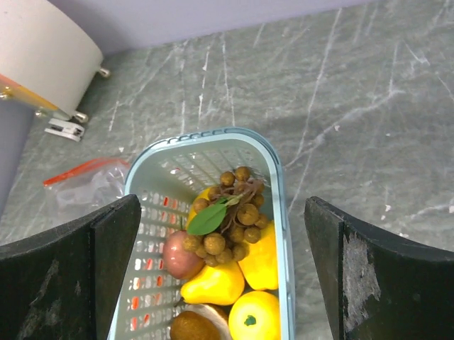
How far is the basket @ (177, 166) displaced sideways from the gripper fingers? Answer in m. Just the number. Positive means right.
-0.073
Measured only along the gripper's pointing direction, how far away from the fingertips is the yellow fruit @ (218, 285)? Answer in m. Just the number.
0.032
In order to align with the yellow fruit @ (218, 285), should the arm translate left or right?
left
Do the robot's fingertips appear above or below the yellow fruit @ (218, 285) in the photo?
above
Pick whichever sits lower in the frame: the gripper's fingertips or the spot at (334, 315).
the spot at (334, 315)
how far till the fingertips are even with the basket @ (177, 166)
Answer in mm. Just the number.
163
